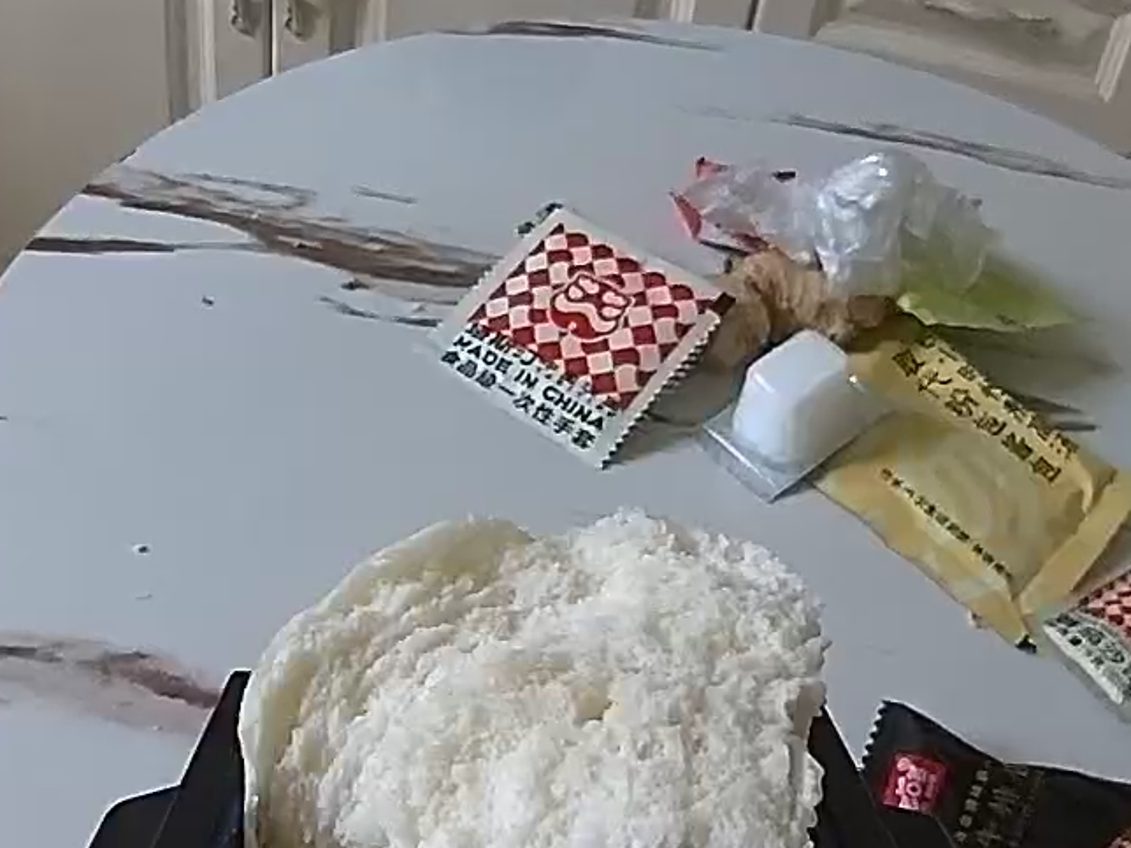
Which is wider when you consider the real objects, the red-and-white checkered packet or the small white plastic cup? The red-and-white checkered packet.
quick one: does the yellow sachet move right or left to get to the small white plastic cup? Left.
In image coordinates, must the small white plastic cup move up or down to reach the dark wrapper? Down.
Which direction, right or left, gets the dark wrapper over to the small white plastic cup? Left.
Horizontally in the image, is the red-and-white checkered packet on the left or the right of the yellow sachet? Left.
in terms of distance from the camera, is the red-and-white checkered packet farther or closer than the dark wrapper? Farther.
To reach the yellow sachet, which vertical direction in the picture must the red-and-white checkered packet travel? Down.
